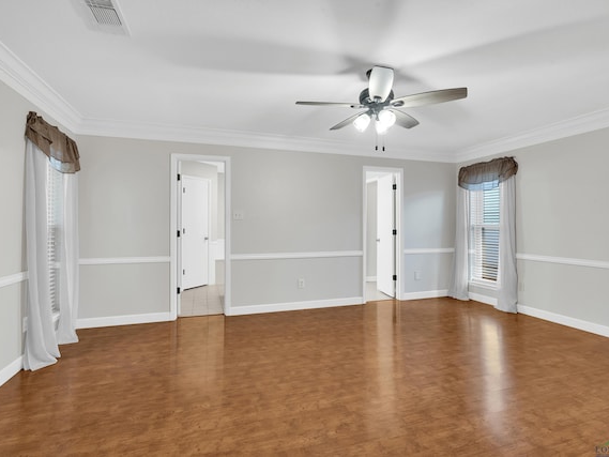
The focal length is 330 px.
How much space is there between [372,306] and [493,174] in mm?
2598

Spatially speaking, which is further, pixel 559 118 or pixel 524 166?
pixel 524 166

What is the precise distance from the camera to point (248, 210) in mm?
4547

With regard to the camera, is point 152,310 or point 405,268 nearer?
point 152,310

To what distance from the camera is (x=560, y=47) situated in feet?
7.57

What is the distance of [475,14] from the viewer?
6.39ft

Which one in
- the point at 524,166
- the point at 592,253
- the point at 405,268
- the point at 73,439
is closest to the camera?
the point at 73,439

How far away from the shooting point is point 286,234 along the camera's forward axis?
474 cm

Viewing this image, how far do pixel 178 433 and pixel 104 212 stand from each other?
2939mm

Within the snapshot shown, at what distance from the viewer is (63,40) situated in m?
2.22

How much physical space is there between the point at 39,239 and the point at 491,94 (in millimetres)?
4257

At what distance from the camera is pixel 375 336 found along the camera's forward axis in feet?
12.0

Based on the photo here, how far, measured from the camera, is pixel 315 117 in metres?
3.75

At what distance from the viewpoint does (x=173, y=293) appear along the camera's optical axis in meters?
4.23

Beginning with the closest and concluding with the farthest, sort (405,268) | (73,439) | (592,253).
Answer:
1. (73,439)
2. (592,253)
3. (405,268)

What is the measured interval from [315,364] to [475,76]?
2.80 m

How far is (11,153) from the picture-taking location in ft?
8.45

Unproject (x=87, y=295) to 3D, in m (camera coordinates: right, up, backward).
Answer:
(-2.56, -0.79, -3.91)

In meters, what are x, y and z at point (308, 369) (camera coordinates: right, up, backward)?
(0.04, -1.21, -2.85)

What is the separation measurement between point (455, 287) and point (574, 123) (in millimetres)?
2767

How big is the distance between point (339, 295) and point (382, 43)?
3.58 meters

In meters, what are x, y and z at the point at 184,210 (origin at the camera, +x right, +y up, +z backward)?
(-2.10, 0.32, -5.81)

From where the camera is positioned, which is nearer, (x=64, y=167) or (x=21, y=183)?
(x=21, y=183)
